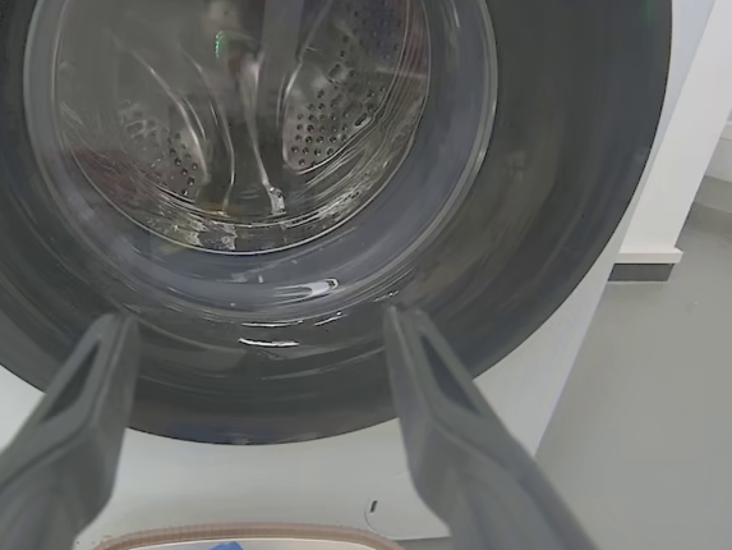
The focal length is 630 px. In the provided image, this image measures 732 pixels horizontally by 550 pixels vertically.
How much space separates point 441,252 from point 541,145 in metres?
0.098

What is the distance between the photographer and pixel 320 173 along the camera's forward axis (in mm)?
481

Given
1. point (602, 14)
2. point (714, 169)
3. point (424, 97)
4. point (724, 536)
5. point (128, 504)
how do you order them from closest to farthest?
point (602, 14)
point (424, 97)
point (128, 504)
point (724, 536)
point (714, 169)

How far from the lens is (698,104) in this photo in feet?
4.095

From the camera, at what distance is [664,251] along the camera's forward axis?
4.519 ft

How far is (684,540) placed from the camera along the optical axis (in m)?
0.792

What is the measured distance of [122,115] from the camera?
1.374 ft

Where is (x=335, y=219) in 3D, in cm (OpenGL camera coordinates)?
(-2.6, 4.3, -49.9)

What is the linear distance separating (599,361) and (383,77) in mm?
814

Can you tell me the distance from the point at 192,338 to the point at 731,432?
878mm

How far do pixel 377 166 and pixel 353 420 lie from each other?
195 millimetres

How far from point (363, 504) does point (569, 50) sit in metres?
0.453

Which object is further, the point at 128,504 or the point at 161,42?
the point at 128,504

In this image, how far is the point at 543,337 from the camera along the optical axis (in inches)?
22.48

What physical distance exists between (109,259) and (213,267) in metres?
0.083

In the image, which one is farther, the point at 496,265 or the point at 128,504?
the point at 128,504

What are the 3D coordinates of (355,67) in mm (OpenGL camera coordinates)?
(-8, 144, -440)

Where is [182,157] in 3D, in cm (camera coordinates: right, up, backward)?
(-13.5, 8.5, -44.8)

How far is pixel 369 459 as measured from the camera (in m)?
0.599

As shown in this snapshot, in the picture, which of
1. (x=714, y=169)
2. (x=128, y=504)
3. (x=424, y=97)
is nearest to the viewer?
(x=424, y=97)

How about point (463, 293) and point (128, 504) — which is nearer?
point (463, 293)

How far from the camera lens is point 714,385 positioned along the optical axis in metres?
1.092

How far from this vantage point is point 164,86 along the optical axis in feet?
1.374
